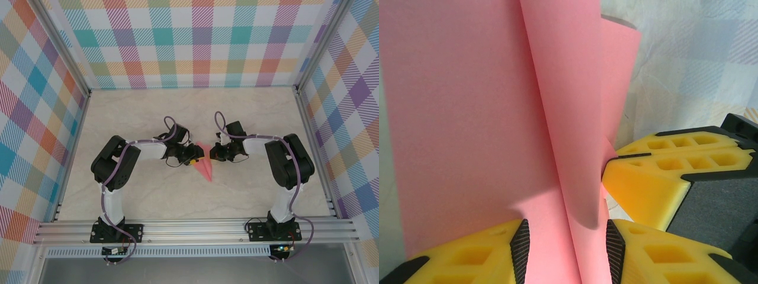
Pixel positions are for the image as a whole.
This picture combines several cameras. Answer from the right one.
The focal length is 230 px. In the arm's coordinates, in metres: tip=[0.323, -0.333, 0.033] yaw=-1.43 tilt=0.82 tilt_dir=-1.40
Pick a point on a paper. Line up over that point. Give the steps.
Paper: at (468, 118)
Spot straight below the gripper: (545, 216)
Error right in the image ≈ -0.025 m
Error up in the image ≈ 0.050 m
Image right, in the arm's axes = (cos(yaw), sin(yaw)) = (cos(-1.43), sin(-1.43)) = (0.140, -0.990)
Image up, in the arm's axes = (-sin(yaw), cos(yaw)) = (0.990, 0.140)
Move = error right · image right + error up · image up = -0.025 · (0.140, -0.990) + 0.050 · (0.990, 0.140) = (0.046, 0.032) m
Goal = tip + move = (0.323, -0.333) + (0.046, 0.032) = (0.369, -0.301) m
Distance to move = √(0.046² + 0.032²) = 0.056 m
Already lined up (within 0.02 m)? 0.056 ≥ 0.02, so no
